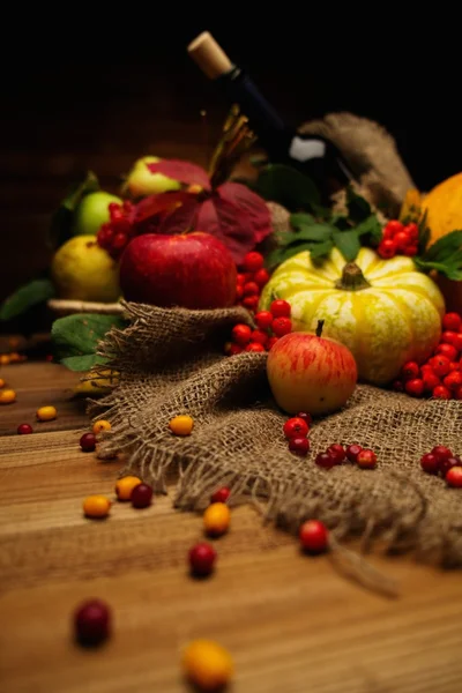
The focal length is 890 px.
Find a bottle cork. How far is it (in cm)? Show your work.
Position in the image: (209, 56)
Edge pixels: (195, 38), (223, 73)
Size in the image = √((223 - 195)² + (73 - 38)²) = 45 px
Actual size ≈ 3.4 cm
Depth = focal length × actual size / size in the image = 890 × 3.4 / 45 = 67.2 cm
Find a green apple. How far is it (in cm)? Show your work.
Position in the image: (84, 272)
Edge pixels: (58, 248), (118, 298)
Size in the image = √((118 - 58)² + (298 - 248)²) = 78 px
Actual size ≈ 5.7 cm
Depth = focal length × actual size / size in the image = 890 × 5.7 / 78 = 65.0 cm
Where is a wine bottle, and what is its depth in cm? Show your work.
Position in the image: (270, 121)
Edge pixels: (191, 42), (340, 188)
Size in the image = √((340 - 191)² + (188 - 42)²) = 209 px
Actual size ≈ 17.1 cm
Depth = focal length × actual size / size in the image = 890 × 17.1 / 209 = 72.8 cm
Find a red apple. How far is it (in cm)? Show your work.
Position in the image: (178, 272)
Edge pixels: (120, 266), (236, 276)
Size in the image = √((236 - 120)² + (276 - 266)²) = 116 px
Actual size ≈ 7.5 cm
Depth = focal length × actual size / size in the image = 890 × 7.5 / 116 = 57.5 cm
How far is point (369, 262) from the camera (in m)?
0.614
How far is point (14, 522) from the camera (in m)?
0.426
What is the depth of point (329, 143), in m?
0.737
